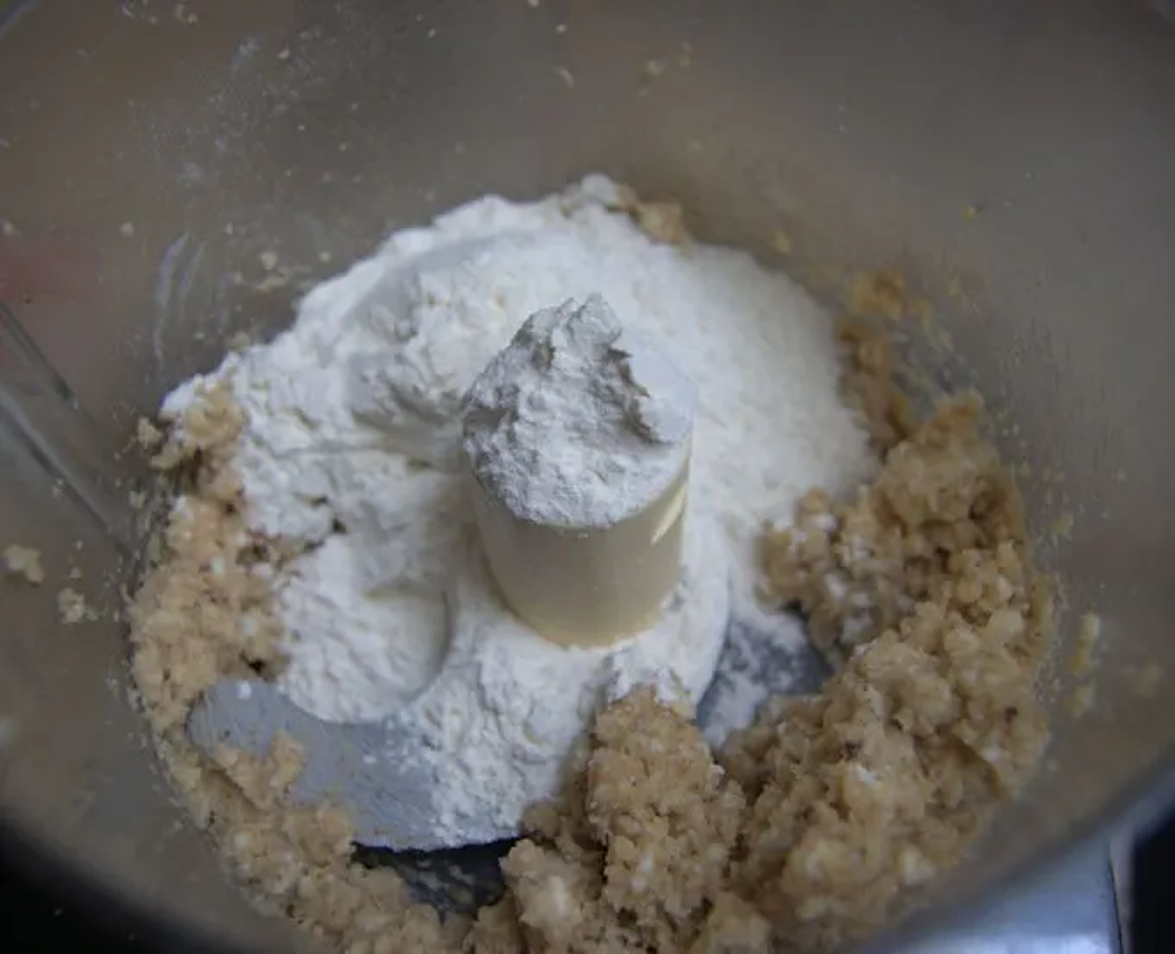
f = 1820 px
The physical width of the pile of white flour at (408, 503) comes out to 12.7 centimeters.
